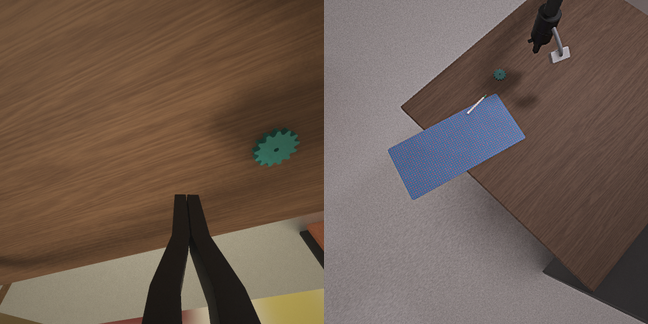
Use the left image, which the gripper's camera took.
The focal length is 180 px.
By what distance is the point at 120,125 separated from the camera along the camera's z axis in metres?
0.195

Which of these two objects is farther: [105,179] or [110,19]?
[105,179]

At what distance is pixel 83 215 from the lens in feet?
0.949

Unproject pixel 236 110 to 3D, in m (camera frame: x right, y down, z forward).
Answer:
(0.079, -0.055, 0.190)

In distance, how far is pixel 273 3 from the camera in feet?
0.452

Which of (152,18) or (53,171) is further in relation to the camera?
(53,171)

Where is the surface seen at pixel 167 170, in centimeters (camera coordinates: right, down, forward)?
(0.7, 1.1, 23.8)

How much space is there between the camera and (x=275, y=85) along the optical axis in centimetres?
17.6

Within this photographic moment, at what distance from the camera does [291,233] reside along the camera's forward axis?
2.004 m

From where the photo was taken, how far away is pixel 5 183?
240 millimetres

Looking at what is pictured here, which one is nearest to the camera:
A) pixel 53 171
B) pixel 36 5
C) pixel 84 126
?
pixel 36 5

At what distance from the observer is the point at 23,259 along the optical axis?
0.369 metres

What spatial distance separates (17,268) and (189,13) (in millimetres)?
550

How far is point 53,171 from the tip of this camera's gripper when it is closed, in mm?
193

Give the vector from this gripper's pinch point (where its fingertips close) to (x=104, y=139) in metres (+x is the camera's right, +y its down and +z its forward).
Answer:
(-0.081, -0.053, 0.089)

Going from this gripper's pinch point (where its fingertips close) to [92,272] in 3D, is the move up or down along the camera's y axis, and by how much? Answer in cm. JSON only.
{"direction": "down", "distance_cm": 144.7}

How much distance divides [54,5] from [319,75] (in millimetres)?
236

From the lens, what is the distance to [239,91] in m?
0.178

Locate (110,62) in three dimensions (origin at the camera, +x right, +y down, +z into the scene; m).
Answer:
(-0.045, -0.087, 0.157)

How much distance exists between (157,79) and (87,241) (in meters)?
0.315

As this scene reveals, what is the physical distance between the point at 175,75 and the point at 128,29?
2.02 inches

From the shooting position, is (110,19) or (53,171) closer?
(110,19)

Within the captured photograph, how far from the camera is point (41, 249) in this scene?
351 millimetres

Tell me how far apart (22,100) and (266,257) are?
2.955 meters

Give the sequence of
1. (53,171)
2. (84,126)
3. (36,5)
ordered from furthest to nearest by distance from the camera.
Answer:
1. (53,171)
2. (84,126)
3. (36,5)

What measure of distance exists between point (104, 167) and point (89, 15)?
15.1 centimetres
